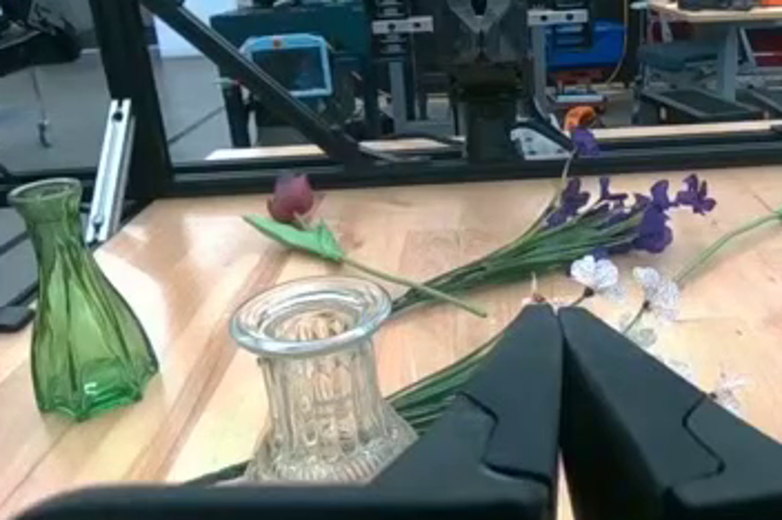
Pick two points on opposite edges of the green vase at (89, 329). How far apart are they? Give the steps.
Actual span ≈ 13.1 cm
Edge pixels: (70, 181), (100, 412)
Apparent span = sqrt((100 - 70)^2 + (412 - 181)^2) = 233 px
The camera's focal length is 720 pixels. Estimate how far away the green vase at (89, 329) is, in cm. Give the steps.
Distance = focal length * actual span / apparent span = 720 * 13.1 / 233 = 40.5 cm
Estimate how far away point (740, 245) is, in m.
0.574
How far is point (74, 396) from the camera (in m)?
0.392
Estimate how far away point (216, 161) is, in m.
0.803
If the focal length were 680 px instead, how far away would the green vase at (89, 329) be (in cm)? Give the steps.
Distance = focal length * actual span / apparent span = 680 * 13.1 / 233 = 38.2 cm
